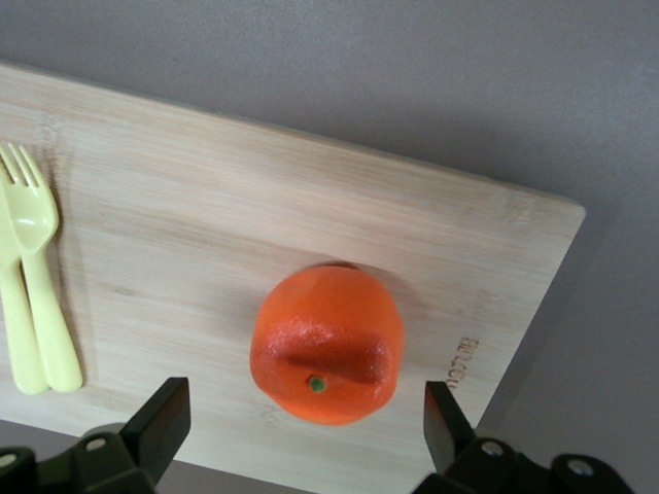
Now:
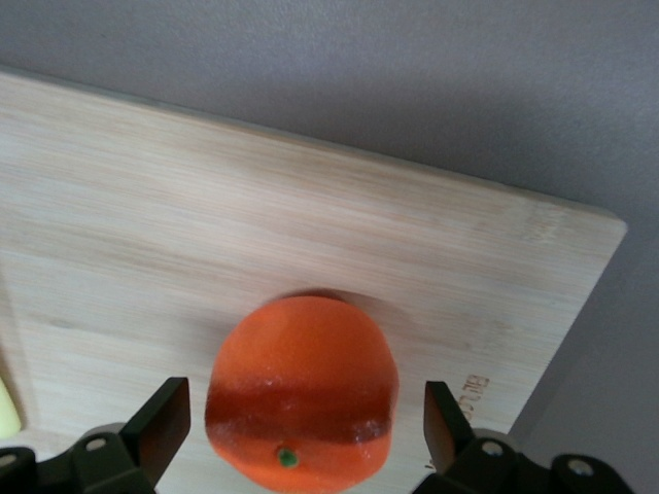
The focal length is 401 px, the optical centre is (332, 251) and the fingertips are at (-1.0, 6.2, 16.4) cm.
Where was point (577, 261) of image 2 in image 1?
[547, 240]
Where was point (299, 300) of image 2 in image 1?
[324, 268]
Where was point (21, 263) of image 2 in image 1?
[96, 240]
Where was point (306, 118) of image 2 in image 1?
[331, 124]
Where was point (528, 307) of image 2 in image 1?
[509, 278]
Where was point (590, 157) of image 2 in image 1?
[558, 157]
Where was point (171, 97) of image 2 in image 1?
[225, 106]
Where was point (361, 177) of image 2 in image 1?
[375, 170]
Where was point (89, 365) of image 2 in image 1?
[143, 328]
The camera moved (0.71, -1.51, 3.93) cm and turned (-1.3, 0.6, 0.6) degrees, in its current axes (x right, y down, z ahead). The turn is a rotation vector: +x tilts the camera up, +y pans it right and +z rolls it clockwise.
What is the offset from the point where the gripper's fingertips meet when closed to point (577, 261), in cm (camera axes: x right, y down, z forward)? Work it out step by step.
Same point in image 1: (547, 240)
Lens distortion: small
Corrected for the turn = (547, 240) rotated by (1.3, -0.6, -0.6) degrees = (542, 229)
Parallax in x = 542 - 577 = -35 px
Pixels from centre = 542 - 332 = 210 px
Depth = (focal length * move right - pixels from centre * move ahead) / parallax = (401 * 0.71 - 210 * 3.93) / (-35) = (284.71 - 825.3) / (-35) = -540.59 / (-35) = 15.4 cm
Right of the camera = (x - centre x) * depth / focal length = (577 - 332) * 15.4 / 401 = 9.4 cm
Down from the camera = (y - centre y) * depth / focal length = (261 - 251) * 15.4 / 401 = 0.4 cm
Offset = (right, down, depth) - fingertips = (9.4, 0.4, 15.4) - (-1.0, 6.2, 16.4) = (10.4, -5.8, -1.0) cm
Would closing now pinch that exact spot? no
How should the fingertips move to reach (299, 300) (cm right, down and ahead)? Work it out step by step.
Same point in image 1: (324, 268)
Lens distortion: small
Corrected for the turn = (324, 268) rotated by (1.3, -0.6, -0.6) degrees = (320, 259)
Parallax in y = 259 - 300 = -41 px
Pixels from centre = 259 - 251 = 8 px
Depth = (focal length * move down - pixels from centre * move ahead) / parallax = (401 * (-1.51) - 8 * 3.93) / (-41) = (-605.51 - 31.44) / (-41) = -636.95 / (-41) = 15.5 cm
Right of the camera = (x - centre x) * depth / focal length = (299 - 332) * 15.5 / 401 = -1.3 cm
Down from the camera = (y - centre y) * depth / focal length = (300 - 251) * 15.5 / 401 = 1.9 cm
Offset = (right, down, depth) - fingertips = (-1.3, 1.9, 15.5) - (-1.0, 6.2, 16.4) = (-0.3, -4.3, -0.9) cm
Would closing now pinch that exact spot? no
